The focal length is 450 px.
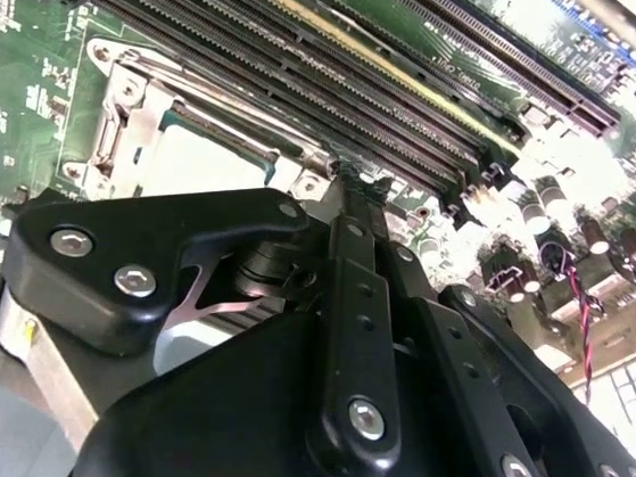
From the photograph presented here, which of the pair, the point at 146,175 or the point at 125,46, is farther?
the point at 146,175

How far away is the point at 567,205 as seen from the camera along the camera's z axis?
156 mm

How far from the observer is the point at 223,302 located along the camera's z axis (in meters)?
0.104

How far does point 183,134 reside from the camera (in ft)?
0.504

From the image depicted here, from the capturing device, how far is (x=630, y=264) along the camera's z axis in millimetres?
171

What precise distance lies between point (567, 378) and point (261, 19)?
0.177 metres

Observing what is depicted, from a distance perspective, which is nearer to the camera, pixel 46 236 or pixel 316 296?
pixel 46 236

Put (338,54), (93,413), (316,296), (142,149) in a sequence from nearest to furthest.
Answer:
(93,413)
(316,296)
(338,54)
(142,149)

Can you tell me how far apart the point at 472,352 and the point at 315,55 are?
96mm

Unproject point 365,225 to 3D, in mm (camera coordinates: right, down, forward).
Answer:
(13, -4, 128)

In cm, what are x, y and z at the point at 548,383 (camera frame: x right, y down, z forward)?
(4.9, 3.1, 9.6)

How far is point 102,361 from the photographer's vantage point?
0.228 ft

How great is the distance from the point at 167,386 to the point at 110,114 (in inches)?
4.77

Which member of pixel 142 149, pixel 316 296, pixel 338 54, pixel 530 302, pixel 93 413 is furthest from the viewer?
pixel 530 302

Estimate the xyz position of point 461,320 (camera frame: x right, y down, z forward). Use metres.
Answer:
(0.031, 0.018, 0.098)

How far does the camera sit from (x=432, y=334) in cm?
8.9

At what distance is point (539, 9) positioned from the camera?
12.3 cm

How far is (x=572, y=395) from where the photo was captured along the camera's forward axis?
0.095 metres

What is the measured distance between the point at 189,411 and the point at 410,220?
13.3 centimetres

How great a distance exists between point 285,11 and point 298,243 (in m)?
0.069

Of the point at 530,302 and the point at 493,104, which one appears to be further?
the point at 530,302

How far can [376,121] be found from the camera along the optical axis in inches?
5.87
